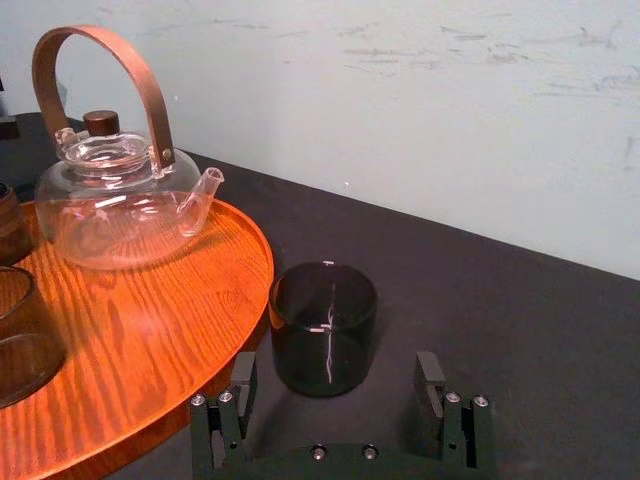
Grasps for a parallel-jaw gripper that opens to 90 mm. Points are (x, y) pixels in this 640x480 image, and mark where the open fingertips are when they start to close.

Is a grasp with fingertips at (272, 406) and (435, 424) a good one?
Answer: No

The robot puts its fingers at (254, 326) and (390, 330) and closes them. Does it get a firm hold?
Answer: Yes

